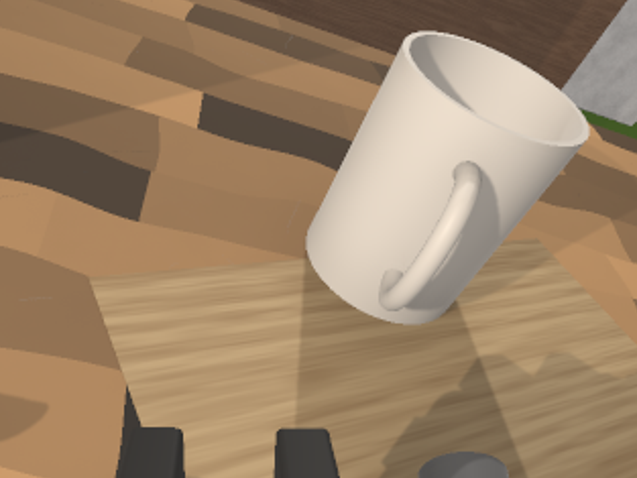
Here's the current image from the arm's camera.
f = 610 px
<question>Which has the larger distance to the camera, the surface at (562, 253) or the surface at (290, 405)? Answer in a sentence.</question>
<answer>Of the surface at (562, 253) and the surface at (290, 405), the one sitting further away is the surface at (562, 253).</answer>
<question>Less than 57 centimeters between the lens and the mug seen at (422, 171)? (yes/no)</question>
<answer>yes</answer>
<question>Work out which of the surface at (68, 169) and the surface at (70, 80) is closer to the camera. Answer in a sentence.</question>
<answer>Of the surface at (68, 169) and the surface at (70, 80), the lower depth value goes to the surface at (68, 169).</answer>
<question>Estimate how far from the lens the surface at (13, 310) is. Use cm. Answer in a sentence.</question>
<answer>From the lens, the surface at (13, 310) is about 23.0 centimeters away.</answer>
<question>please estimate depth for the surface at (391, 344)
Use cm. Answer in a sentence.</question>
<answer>Looking through the camera, the surface at (391, 344) is about 30.3 centimeters away.</answer>
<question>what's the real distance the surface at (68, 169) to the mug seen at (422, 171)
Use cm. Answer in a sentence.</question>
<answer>In the real scene, the surface at (68, 169) and the mug seen at (422, 171) are separated by 17.5 centimeters, point to point.</answer>
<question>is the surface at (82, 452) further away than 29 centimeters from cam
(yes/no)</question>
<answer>no</answer>
